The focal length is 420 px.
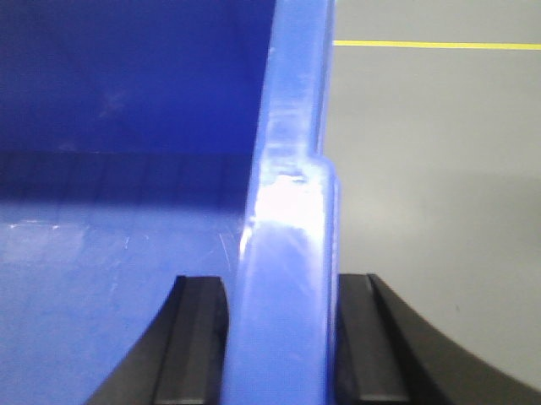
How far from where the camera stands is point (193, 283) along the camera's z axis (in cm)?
10.3

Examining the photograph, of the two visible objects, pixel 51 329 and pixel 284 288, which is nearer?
pixel 284 288

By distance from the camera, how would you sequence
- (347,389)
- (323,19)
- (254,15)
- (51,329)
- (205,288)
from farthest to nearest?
(51,329) > (254,15) > (323,19) > (205,288) > (347,389)

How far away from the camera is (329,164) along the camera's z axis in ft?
0.37

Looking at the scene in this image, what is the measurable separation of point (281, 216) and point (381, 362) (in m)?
0.04

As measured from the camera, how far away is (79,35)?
0.23m

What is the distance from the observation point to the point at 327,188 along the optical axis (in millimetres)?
109

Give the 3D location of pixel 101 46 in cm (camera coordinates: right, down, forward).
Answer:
(-9.3, -7.9, 23.3)

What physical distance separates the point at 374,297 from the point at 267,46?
0.15m

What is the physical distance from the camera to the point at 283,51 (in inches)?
4.49

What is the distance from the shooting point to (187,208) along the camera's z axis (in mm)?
297

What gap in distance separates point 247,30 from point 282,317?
169 mm

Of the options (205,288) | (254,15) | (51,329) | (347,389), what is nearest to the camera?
(347,389)

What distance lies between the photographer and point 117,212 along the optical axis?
0.30 meters

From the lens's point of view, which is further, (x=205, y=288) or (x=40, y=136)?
(x=40, y=136)

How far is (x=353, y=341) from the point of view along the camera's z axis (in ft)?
0.28

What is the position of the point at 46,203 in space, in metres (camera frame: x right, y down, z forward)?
(-0.166, 0.010, 0.315)

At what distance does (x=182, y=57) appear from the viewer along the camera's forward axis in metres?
0.23

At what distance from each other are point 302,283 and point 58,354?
0.762ft

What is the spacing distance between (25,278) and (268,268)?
0.26 metres

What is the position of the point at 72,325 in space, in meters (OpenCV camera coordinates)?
(-0.124, 0.085, 0.267)

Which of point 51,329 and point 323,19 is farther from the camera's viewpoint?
point 51,329

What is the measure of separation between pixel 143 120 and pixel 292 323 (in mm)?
221
